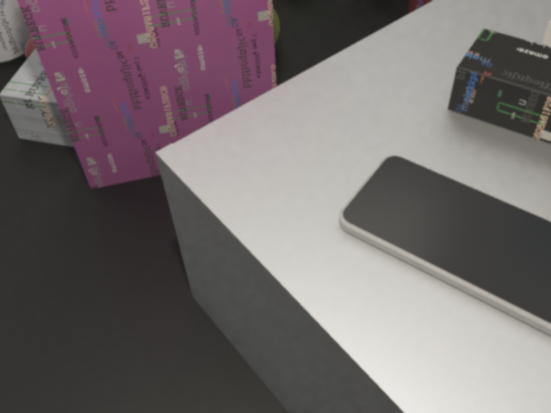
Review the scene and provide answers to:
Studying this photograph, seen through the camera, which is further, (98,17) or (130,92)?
(130,92)

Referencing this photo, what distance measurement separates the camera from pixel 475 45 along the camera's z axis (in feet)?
1.447

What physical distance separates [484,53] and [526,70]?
0.098ft

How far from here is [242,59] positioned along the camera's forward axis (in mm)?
598

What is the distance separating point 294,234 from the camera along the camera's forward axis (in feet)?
1.282

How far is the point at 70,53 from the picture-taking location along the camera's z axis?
0.548 metres

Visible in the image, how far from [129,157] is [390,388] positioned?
415mm

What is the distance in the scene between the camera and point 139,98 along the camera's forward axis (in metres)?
0.601

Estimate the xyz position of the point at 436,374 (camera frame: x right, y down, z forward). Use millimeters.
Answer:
(82, 86, 330)

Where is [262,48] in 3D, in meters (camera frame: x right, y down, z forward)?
(-0.012, -0.147, 0.594)

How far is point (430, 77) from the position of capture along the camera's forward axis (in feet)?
1.576

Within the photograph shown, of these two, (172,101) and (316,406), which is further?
(172,101)

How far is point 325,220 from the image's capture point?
397mm

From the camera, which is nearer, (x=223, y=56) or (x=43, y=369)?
(x=43, y=369)

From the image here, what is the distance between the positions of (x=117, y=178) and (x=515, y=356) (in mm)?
458

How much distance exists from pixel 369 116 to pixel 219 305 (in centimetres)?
19.3

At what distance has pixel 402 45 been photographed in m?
0.507
